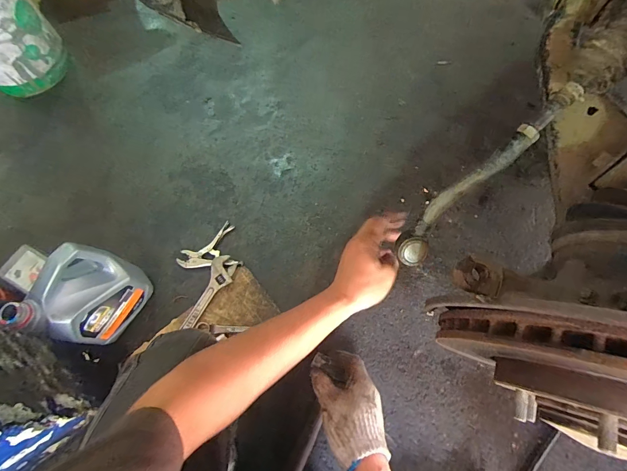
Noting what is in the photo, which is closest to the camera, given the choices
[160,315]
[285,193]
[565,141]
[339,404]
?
[339,404]

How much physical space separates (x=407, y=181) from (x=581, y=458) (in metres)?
0.773

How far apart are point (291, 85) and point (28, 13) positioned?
0.841 m

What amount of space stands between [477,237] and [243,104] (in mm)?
852

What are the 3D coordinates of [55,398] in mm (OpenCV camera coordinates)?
(-506, 319, 652)

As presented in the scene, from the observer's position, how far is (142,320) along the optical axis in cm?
89.2

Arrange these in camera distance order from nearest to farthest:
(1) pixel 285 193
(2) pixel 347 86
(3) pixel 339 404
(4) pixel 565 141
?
(3) pixel 339 404, (4) pixel 565 141, (1) pixel 285 193, (2) pixel 347 86

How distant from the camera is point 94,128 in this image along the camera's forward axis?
1060 millimetres

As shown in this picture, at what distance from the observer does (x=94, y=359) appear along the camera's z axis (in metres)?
0.836

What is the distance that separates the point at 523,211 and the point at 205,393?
969 mm

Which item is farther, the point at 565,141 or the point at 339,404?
the point at 565,141

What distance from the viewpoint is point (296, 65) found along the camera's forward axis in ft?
3.801

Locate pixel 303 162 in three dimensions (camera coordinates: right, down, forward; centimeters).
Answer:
(-3.2, -22.7, 103.5)

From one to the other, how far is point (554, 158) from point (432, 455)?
672 millimetres

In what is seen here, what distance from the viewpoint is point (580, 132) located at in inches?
17.63

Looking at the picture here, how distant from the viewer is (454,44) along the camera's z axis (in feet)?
3.883

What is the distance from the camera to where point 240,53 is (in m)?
1.194

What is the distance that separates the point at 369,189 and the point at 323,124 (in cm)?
27.0

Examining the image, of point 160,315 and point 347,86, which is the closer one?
point 160,315

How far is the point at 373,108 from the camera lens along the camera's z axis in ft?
3.521

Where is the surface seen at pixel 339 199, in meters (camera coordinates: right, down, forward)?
(0.079, -0.110, 0.994)

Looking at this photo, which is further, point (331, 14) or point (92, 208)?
point (331, 14)

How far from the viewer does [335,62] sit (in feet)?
3.693
